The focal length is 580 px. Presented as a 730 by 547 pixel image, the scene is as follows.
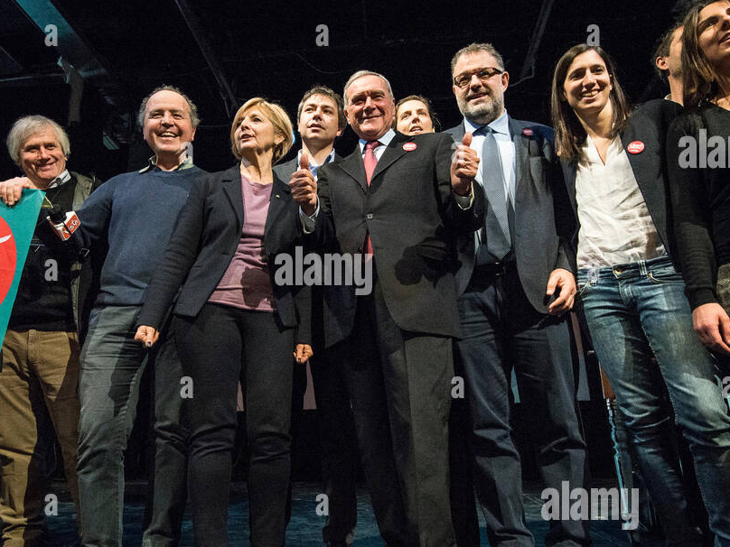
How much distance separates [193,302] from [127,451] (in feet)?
13.8

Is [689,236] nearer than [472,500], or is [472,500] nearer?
[689,236]

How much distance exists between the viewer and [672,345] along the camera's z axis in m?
1.82

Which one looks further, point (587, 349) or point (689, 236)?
point (587, 349)

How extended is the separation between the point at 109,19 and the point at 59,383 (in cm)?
448

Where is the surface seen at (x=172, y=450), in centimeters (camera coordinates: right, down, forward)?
(-70, 65, 200)

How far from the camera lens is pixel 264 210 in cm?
214

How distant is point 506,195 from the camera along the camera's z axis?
222cm

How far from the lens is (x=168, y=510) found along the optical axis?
6.46ft

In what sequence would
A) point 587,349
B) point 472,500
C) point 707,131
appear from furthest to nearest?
point 587,349 > point 472,500 > point 707,131

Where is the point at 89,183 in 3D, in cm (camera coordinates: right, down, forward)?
(-133, -43, 272)

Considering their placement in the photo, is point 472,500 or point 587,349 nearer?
point 472,500

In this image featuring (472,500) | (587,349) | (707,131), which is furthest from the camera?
(587,349)

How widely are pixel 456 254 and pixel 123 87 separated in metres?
5.42

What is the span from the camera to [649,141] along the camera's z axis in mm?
1994

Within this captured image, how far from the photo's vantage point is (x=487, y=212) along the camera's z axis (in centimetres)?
218

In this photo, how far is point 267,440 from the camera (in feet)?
6.13

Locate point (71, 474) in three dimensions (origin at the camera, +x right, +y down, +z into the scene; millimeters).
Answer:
(-1226, 841, 2266)

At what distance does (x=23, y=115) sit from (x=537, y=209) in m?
5.59

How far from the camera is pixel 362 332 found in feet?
6.20

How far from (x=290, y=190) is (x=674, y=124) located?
127 centimetres

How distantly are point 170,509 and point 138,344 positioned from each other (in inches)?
24.3

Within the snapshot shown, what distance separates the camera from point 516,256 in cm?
209
